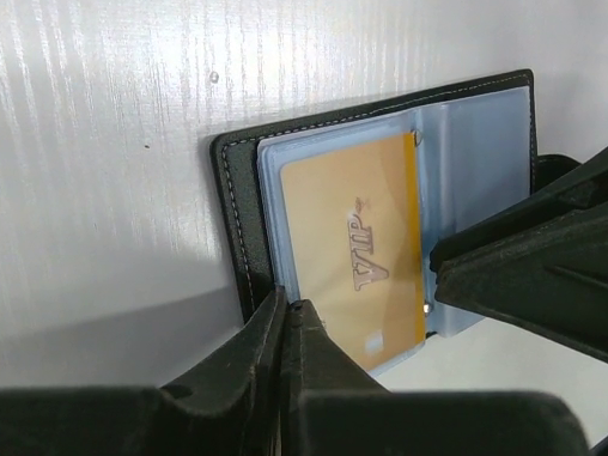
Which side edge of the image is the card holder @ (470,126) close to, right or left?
right
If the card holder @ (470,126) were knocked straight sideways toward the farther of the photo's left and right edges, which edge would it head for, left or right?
left
